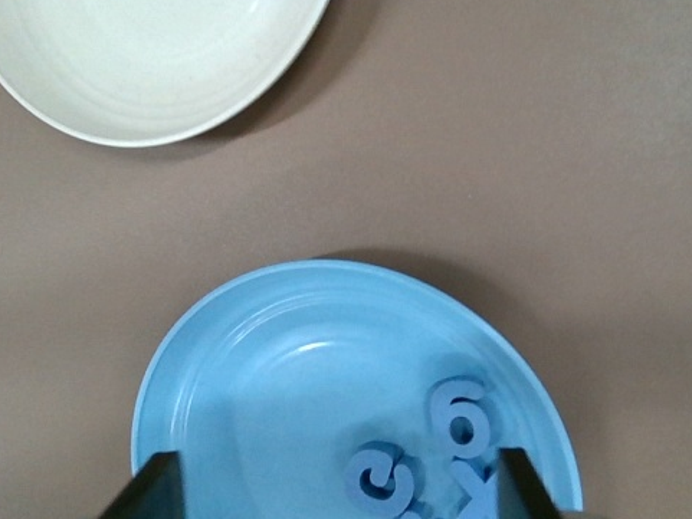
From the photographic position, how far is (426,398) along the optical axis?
0.758 feet

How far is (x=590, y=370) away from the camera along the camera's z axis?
8.56 inches

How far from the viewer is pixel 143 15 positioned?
256 millimetres

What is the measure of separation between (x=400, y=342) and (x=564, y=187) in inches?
3.57

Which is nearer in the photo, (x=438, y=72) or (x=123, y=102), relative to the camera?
(x=438, y=72)

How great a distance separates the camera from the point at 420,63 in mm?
222

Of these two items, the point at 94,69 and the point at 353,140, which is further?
the point at 94,69

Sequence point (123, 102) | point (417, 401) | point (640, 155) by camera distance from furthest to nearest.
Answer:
point (123, 102) > point (417, 401) > point (640, 155)

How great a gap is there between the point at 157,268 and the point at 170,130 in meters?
0.068

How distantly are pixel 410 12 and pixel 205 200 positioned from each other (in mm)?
122

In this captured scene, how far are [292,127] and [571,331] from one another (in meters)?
0.144

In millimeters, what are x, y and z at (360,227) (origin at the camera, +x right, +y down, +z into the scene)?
(6, -14, 239)

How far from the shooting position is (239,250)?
0.257 metres

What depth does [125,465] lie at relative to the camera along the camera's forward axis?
294 millimetres

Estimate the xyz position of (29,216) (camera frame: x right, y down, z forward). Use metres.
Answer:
(-0.161, -0.022, 0.292)

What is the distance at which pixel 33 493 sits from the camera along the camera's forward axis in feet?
1.039

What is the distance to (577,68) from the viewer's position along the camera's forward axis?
0.672 ft

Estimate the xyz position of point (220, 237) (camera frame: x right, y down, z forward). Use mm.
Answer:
(-57, -10, 259)

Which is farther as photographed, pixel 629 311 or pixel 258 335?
pixel 258 335

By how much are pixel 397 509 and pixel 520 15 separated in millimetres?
207

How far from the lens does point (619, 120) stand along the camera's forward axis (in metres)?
0.203

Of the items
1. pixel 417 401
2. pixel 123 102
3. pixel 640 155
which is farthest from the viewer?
pixel 123 102

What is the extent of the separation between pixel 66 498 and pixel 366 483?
0.582 feet
